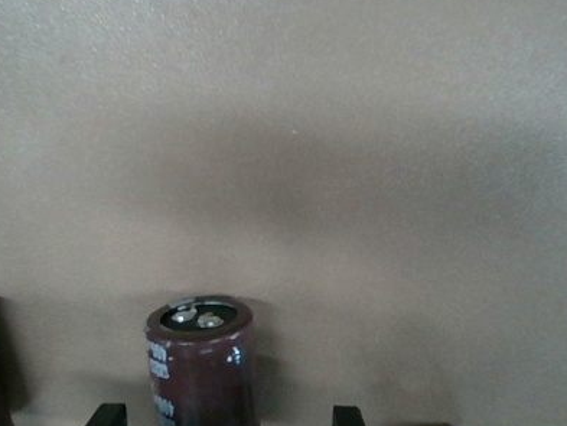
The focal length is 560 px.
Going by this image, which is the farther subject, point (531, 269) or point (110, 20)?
point (531, 269)

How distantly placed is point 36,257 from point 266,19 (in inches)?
3.68

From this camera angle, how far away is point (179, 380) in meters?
0.138

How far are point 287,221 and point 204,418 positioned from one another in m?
0.058

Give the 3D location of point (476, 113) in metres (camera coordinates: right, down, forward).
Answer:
(0.053, -0.027, 0.156)

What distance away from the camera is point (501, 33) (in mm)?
152

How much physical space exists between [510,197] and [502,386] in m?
0.061

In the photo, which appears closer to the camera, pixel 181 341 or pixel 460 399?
pixel 181 341

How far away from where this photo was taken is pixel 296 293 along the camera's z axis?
166 mm

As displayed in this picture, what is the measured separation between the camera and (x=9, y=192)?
0.511 feet

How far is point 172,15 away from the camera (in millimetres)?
147

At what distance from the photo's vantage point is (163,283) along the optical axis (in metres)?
0.163

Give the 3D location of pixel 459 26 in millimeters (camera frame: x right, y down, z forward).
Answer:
(46, -49, 151)

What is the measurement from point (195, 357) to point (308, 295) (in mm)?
43

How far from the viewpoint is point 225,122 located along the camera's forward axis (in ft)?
0.505

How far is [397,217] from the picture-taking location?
0.162 m

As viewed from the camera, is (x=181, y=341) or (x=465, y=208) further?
(x=465, y=208)

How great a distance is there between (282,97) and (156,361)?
77 millimetres

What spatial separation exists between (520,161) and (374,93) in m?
0.046

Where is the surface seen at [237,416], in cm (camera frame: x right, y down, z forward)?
(-1.2, 5.3, 14.4)

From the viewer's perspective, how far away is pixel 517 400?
177 millimetres
